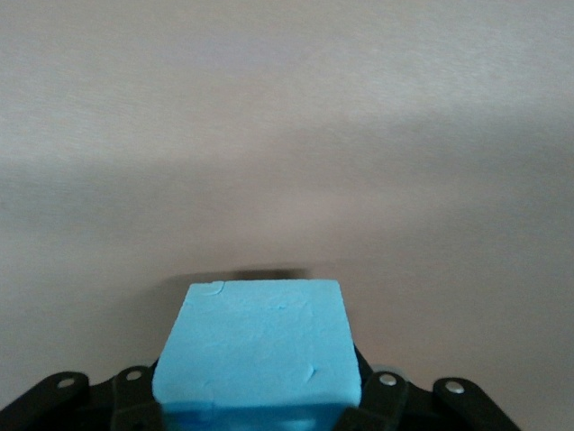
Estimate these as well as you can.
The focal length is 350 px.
<question>How far away does the light blue block at (259, 346) sit from the point where this was shot? I need it in millimetres.</question>
<answer>approx. 117 mm</answer>
<question>How much distance separates the camera from pixel (445, 371)? I need it in millimetres.</question>
<answer>approx. 186 mm</answer>
<question>Is pixel (381, 270) less than 80 mm away from where the picture was taken? Answer yes or no.</question>
<answer>no</answer>
